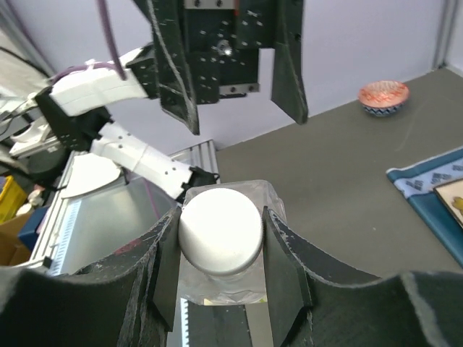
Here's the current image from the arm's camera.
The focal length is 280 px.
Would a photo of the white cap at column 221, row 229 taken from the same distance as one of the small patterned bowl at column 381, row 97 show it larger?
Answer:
No.
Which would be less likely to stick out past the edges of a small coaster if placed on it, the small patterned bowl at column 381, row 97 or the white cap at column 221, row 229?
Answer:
The white cap.
